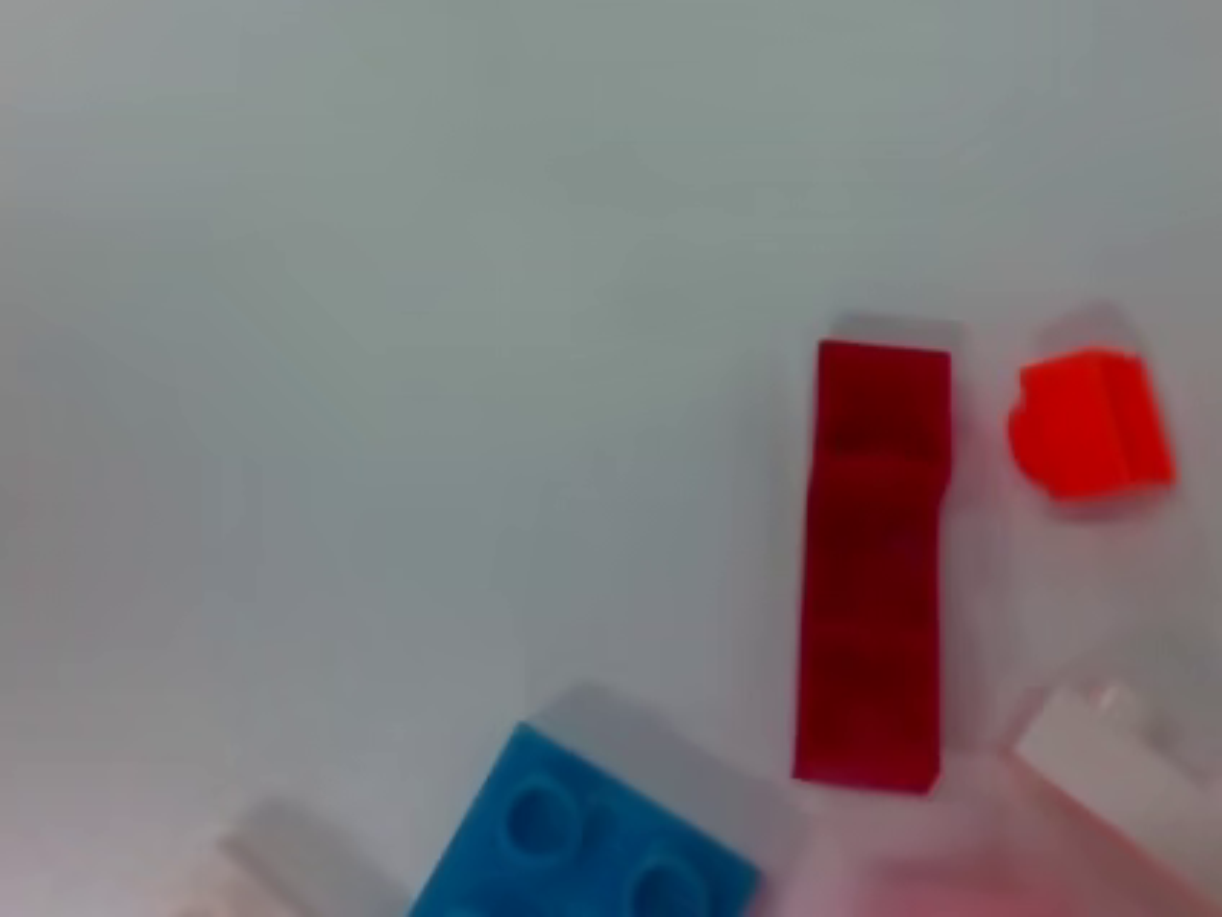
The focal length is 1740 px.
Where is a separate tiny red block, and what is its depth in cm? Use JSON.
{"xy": [1085, 428], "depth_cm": 19.3}
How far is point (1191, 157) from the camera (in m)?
0.21
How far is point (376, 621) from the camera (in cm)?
20.2
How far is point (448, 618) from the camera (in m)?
0.20
